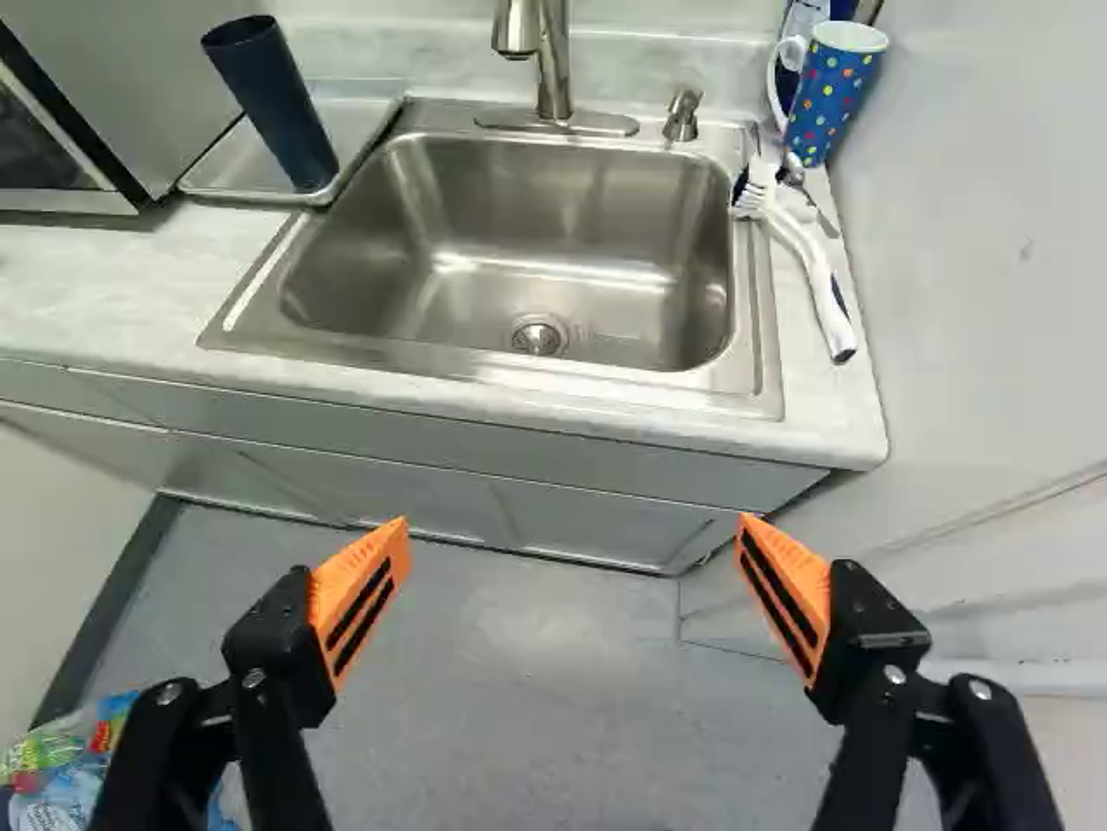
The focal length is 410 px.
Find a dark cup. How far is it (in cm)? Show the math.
Position in the image: (279, 108)
Edge pixels: (249, 117), (306, 88)
Size in the image = √((306 − 249)² + (117 − 88)²) = 64 px
Actual size ≈ 7.7 cm
Distance from the camera = focal length × actual size / size in the image = 410 × 7.7 / 64 = 49.3 cm
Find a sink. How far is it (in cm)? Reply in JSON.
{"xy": [493, 286], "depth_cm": 77.6}
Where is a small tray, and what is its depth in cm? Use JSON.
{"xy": [260, 184], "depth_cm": 58.8}
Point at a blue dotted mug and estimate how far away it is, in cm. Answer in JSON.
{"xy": [834, 83], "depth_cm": 49.0}
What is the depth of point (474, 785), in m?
0.96
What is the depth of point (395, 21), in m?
0.63
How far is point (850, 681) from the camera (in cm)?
10.9
